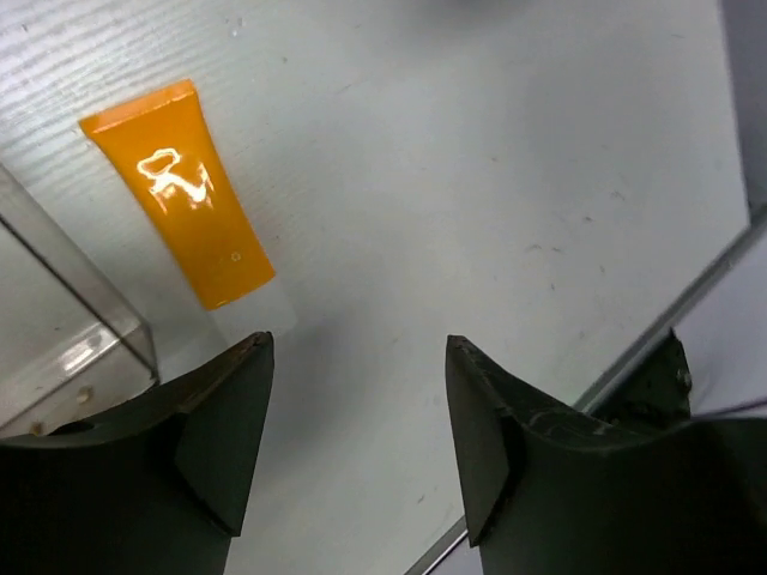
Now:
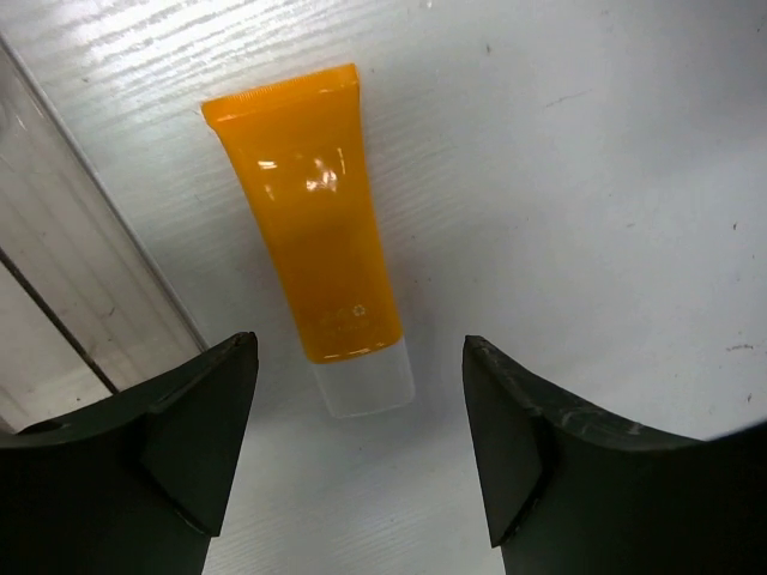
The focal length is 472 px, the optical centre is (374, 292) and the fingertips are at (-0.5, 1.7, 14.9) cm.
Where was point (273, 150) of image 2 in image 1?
[143, 150]
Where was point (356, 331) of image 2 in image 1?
[237, 274]
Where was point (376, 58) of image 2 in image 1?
[205, 74]
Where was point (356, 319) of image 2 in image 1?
[235, 264]
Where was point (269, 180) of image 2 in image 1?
[145, 173]
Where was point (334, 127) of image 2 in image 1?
[186, 127]
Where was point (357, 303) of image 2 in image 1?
[233, 251]
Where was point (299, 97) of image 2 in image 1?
[154, 108]
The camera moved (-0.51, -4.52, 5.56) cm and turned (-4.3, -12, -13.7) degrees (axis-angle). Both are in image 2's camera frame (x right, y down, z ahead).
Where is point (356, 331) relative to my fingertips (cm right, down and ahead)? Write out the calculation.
In image 1: (237, 274)
Lens distortion: small
Without the rotation = (237, 274) rotated by (4.3, 12, 13.7) degrees = (350, 220)
Disparity in y = 220 − 331 = -111 px
Pixels from centre = 220 − 292 = -72 px
Depth = (focal length × move down − pixels from centre × move ahead) ÷ disparity = (472 × (-4.52) − (-72) × 5.56) ÷ (-111) = (-2133.44 − (-400.32)) ÷ (-111) = -1733.12 ÷ (-111) = 15.6 cm
Right of the camera = (x − centre x) × depth ÷ focal length = (356 − 374) × 15.6 ÷ 472 = -0.6 cm
Down from the camera = (y − centre y) × depth ÷ focal length = (331 − 292) × 15.6 ÷ 472 = 1.3 cm
Offset = (right, down, depth) − fingertips = (-0.6, 1.3, 15.6) − (-0.5, 1.7, 14.9) = (-0.1, -0.4, 0.7) cm
Is that point where the fingertips would close? maybe
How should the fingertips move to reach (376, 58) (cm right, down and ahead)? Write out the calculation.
In image 1: (205, 74)
Lens distortion: small
Without the rotation = (205, 74) rotated by (4.3, 12, 13.7) degrees = (364, 17)
Disparity in y = 17 − 58 = -41 px
Pixels from centre = 17 − 292 = -275 px
Depth = (focal length × move down − pixels from centre × move ahead) ÷ disparity = (472 × (-4.52) − (-275) × 5.56) ÷ (-41) = (-2133.44 − (-1529)) ÷ (-41) = -604.44 ÷ (-41) = 14.7 cm
Right of the camera = (x − centre x) × depth ÷ focal length = (376 − 374) × 14.7 ÷ 472 = 0.1 cm
Down from the camera = (y − centre y) × depth ÷ focal length = (58 − 292) × 14.7 ÷ 472 = -7.3 cm
Offset = (right, down, depth) − fingertips = (0.1, -7.3, 14.7) − (-0.5, 1.7, 14.9) = (0.6, -9.0, -0.2) cm
Is that point where the fingertips would close? no
